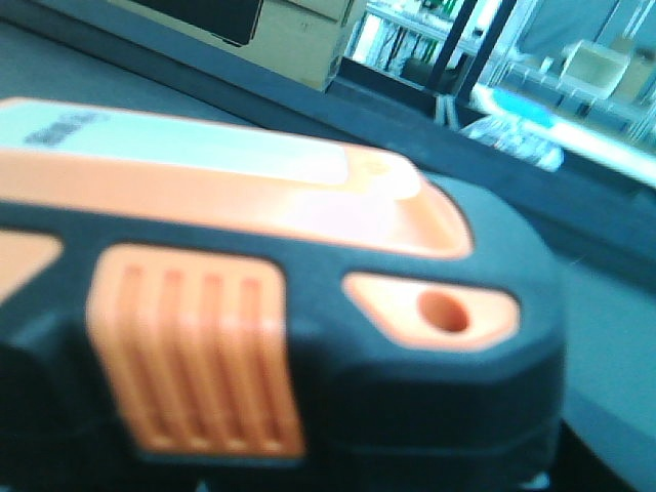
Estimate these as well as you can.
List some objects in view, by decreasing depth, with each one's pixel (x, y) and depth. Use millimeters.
cardboard box: [303, 41]; 712 mm
orange and black case: [181, 300]; 56 mm

